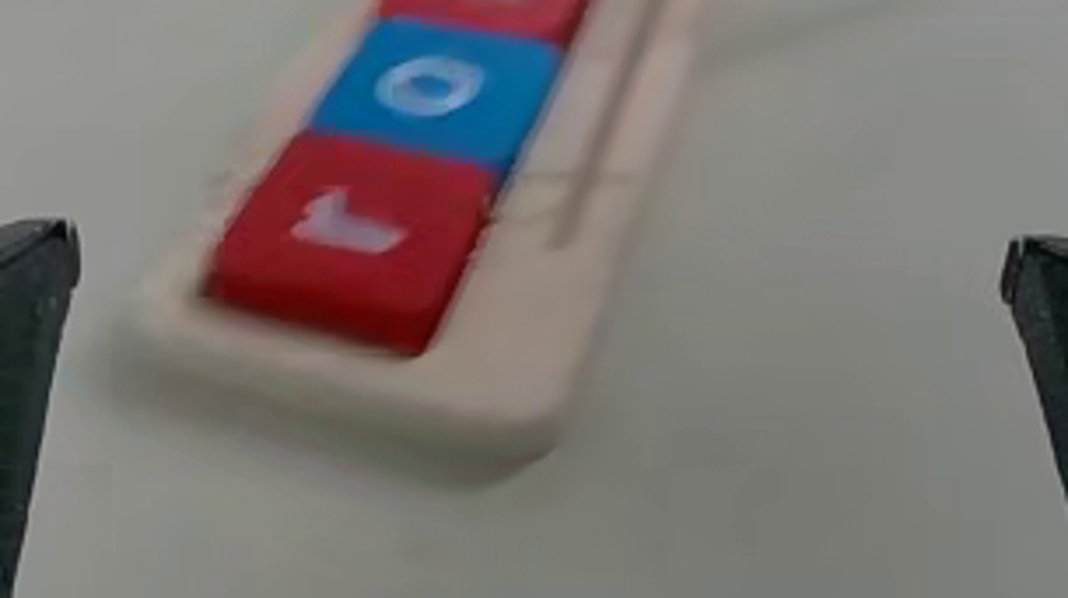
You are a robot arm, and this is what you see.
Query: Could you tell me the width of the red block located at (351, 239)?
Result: 3.4 centimetres or so.
